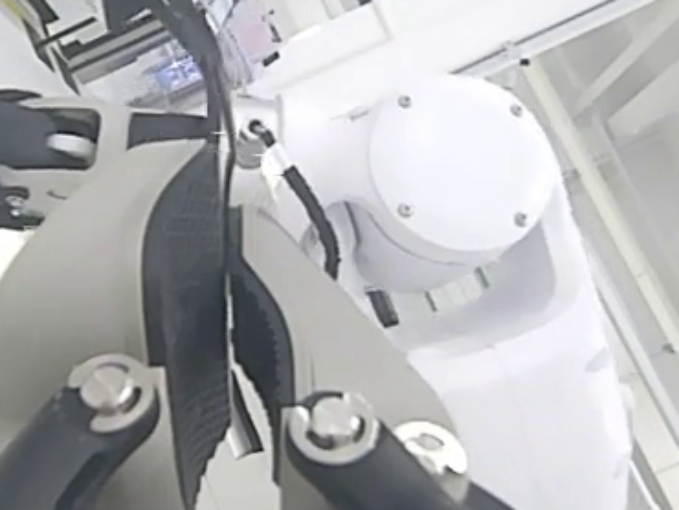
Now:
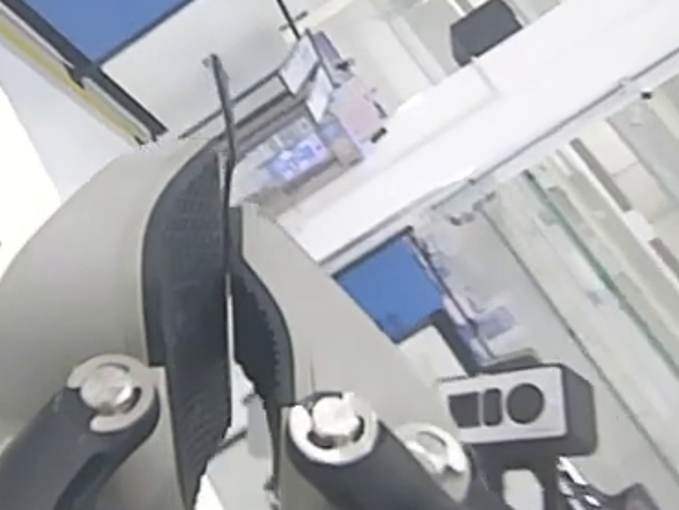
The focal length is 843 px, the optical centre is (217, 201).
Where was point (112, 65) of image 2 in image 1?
out of view
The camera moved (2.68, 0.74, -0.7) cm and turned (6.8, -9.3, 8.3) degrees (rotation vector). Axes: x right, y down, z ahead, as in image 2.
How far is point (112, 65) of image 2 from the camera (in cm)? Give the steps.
Match in image 1: out of view, so can't triangulate
Depth by eye ≈ 367.3 cm
